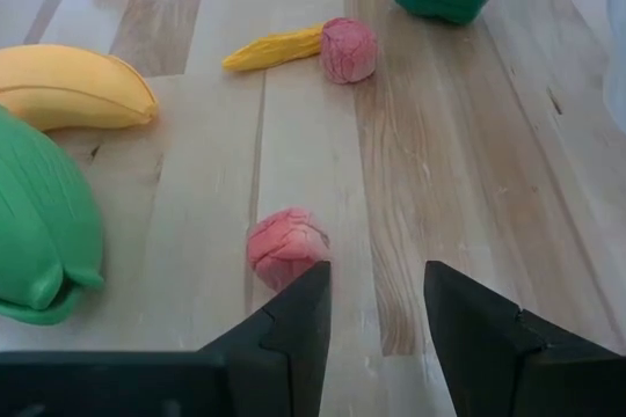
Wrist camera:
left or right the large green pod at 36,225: Left.
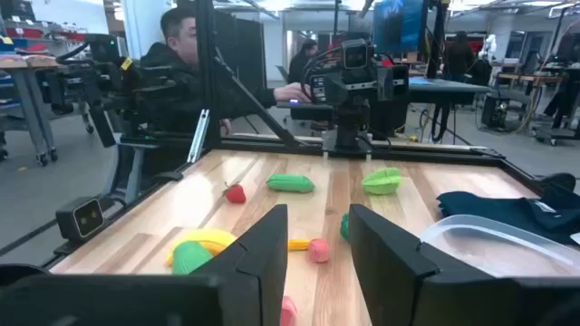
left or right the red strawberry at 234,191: Left.
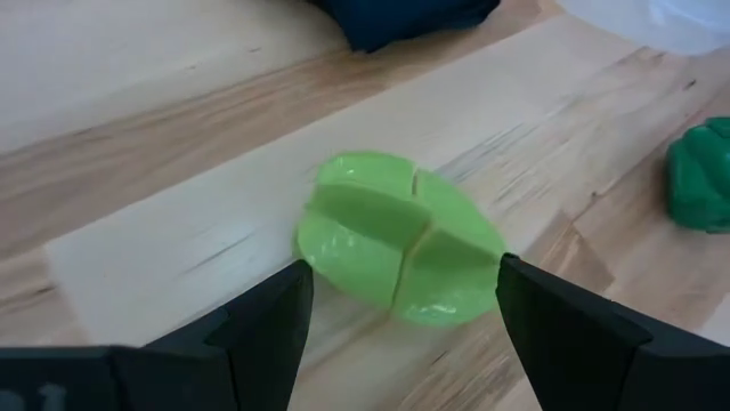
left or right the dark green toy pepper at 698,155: Right.
